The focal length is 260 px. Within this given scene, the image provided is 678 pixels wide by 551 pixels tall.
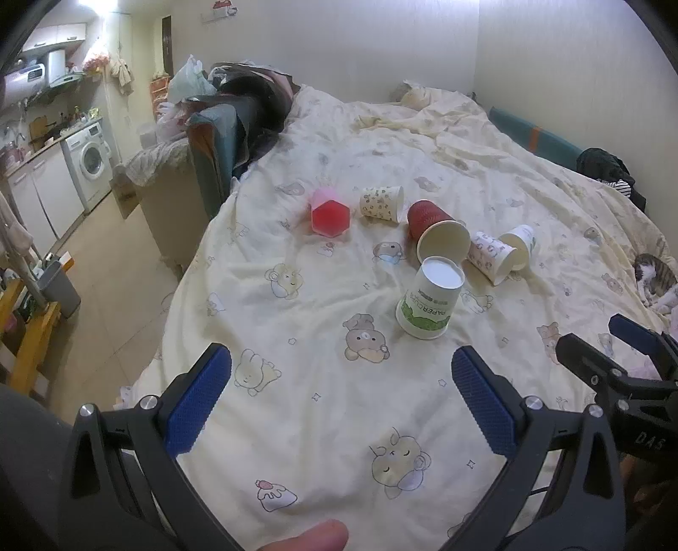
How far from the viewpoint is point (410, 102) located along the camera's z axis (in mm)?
1148

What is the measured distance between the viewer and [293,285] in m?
0.346

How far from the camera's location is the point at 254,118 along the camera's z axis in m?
0.699

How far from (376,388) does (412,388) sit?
38mm

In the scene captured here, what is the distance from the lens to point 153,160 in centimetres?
58.8

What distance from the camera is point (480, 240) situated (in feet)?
1.205

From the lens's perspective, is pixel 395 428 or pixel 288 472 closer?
pixel 288 472

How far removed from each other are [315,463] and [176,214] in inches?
33.98

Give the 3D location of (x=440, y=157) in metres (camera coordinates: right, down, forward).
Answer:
(0.348, -0.400, 0.800)

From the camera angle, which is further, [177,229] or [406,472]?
[177,229]

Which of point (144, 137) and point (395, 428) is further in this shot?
point (144, 137)

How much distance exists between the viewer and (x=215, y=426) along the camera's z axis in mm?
173

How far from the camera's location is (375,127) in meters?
1.050

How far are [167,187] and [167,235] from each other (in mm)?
234

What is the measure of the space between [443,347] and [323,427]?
0.167 meters

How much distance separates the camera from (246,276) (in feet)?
1.054

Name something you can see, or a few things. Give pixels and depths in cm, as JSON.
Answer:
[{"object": "patterned cup", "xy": [492, 254], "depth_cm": 34.5}, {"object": "red cup", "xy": [437, 235], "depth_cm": 35.6}, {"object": "green-and-white paper cup", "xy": [430, 299], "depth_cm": 26.6}, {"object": "bed", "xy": [339, 424], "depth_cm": 19.9}, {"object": "spotted cup", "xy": [382, 204], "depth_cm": 44.0}, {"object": "white cup", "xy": [519, 246], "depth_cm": 35.8}]

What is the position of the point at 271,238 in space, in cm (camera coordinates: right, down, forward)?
(-10.4, -5.1, 38.3)
